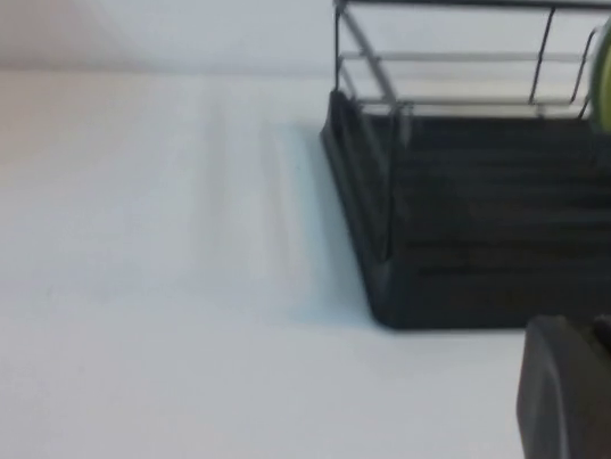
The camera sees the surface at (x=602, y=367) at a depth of 9 centimetres.
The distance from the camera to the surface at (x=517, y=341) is 39 centimetres.
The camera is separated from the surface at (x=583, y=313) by 40 centimetres.
